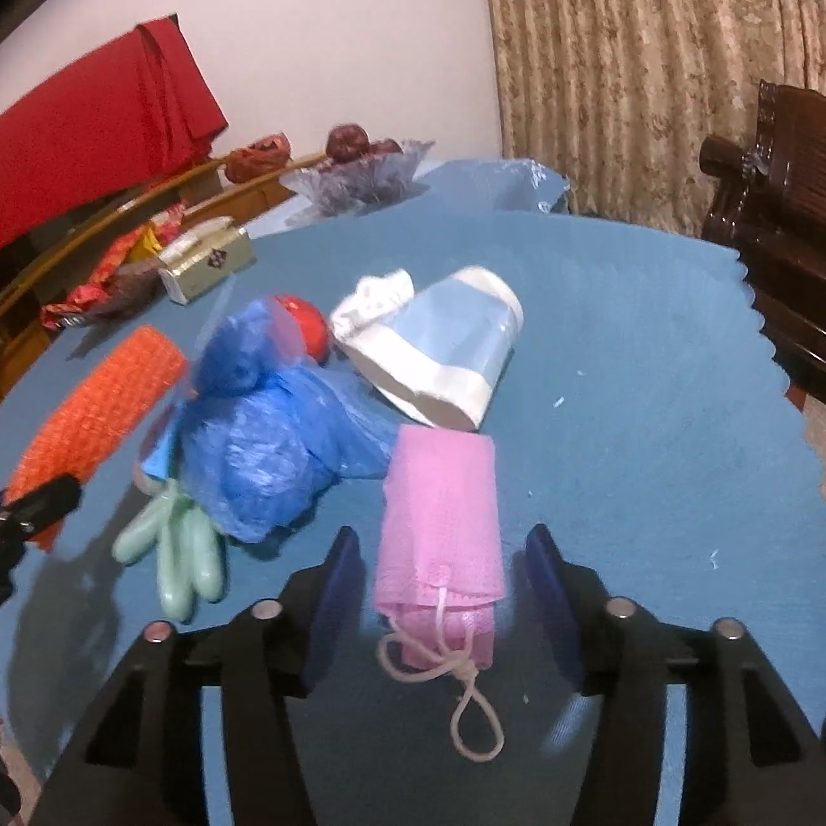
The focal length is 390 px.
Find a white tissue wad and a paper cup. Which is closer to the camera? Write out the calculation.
White tissue wad: pixel (378, 295), depth: about 22.7 cm
Paper cup: pixel (442, 355), depth: about 18.7 cm
Compare the depths: 18.7 < 22.7
Answer: paper cup
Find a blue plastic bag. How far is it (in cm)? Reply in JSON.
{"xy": [277, 433], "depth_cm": 14.3}
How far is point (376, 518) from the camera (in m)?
0.158
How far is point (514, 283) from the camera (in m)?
0.278
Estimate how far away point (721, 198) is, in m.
0.771
